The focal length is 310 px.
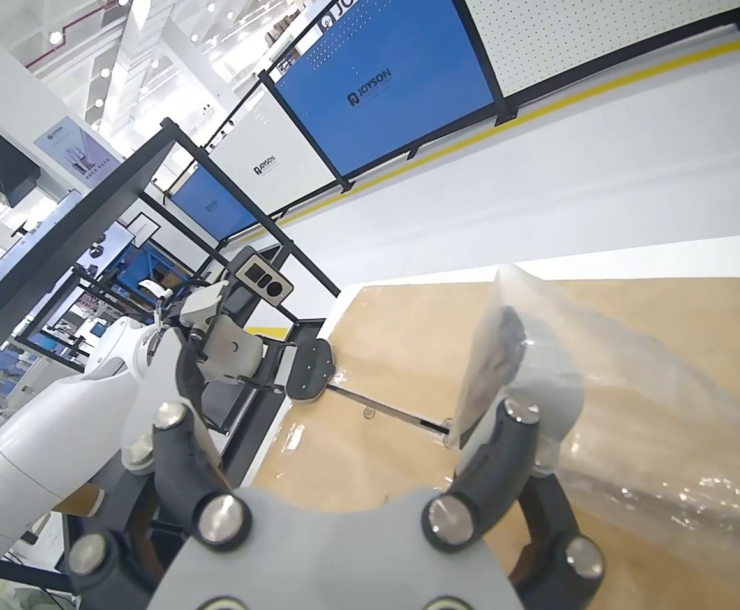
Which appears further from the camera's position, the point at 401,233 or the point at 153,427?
the point at 401,233

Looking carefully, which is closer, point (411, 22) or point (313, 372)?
point (313, 372)

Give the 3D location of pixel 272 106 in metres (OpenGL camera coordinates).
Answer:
(-0.806, 1.598, -2.376)

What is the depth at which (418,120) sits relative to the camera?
7.001 feet

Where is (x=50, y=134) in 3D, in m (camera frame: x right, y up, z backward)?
(-2.765, 1.484, -2.264)

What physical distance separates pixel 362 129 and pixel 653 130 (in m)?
1.759

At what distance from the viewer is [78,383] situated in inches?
10.58

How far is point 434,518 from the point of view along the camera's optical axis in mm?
57

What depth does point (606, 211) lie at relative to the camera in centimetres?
114.5

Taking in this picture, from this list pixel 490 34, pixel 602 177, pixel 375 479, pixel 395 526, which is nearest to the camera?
pixel 395 526

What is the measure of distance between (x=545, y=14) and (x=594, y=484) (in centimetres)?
219.8

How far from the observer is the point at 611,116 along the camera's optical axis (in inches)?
56.24

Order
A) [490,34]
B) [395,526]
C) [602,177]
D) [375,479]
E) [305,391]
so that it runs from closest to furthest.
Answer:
[395,526], [375,479], [305,391], [602,177], [490,34]

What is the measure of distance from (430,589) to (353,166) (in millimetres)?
2815

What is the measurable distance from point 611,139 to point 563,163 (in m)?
0.212

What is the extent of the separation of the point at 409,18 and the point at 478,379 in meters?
2.232

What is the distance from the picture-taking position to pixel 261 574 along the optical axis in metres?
0.050

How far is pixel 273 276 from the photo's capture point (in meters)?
0.324

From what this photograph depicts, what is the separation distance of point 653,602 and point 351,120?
2.633 meters

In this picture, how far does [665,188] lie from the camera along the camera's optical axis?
1.057 meters

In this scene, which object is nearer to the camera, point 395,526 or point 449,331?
point 395,526

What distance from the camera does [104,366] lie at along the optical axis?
0.281 m

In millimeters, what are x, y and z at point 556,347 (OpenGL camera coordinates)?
(50, -12, -84)
